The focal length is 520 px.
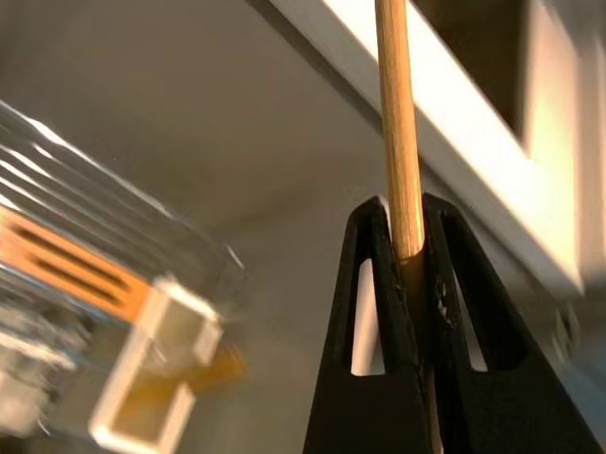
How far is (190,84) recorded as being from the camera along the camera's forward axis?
1.688 feet

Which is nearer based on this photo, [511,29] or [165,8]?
[165,8]

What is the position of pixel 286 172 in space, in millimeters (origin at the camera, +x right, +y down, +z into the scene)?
(-17, -61, 591)

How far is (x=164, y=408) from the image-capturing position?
21.15 inches

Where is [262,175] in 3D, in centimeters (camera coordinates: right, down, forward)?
(-4.5, -5.9, 60.5)

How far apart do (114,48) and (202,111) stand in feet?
0.307

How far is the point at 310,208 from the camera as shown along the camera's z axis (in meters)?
0.636

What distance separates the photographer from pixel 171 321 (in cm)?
56.1

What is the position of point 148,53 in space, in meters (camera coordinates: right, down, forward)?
(-0.139, -0.158, 0.498)

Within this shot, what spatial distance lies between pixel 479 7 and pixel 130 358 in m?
0.739

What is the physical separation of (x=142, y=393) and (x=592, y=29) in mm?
923

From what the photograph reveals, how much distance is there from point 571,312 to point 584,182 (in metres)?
0.194

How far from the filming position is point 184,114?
0.553 m

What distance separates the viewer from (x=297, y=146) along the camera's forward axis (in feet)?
1.797

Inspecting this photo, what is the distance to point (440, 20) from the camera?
858 mm

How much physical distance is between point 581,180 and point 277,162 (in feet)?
1.517

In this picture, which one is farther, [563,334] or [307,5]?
[563,334]

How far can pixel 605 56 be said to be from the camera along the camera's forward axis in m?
0.843

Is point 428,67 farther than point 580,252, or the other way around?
point 580,252

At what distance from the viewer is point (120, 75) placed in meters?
0.530

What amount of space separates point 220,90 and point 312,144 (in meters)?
0.103
